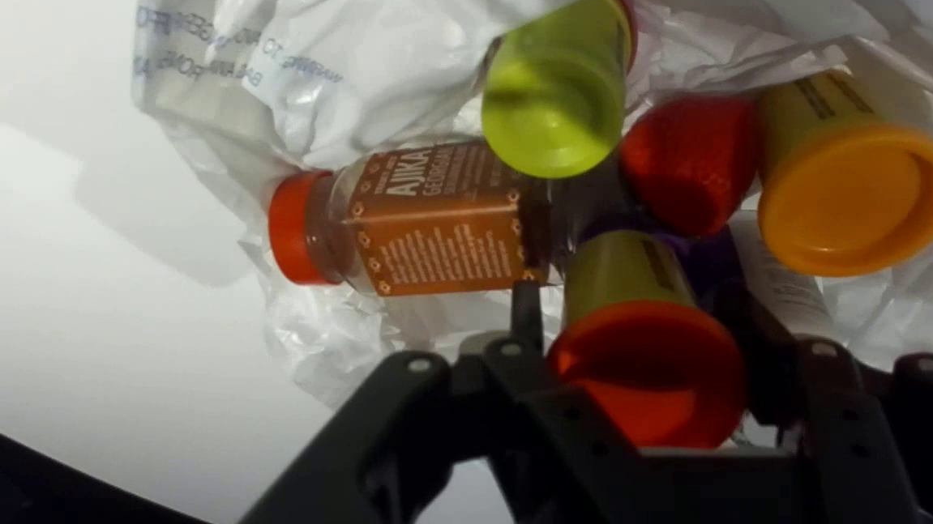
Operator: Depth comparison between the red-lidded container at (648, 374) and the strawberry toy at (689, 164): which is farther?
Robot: The strawberry toy
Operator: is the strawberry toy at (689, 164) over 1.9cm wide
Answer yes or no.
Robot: Yes
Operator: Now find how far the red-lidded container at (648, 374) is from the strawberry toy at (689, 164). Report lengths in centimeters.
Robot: 6.8cm
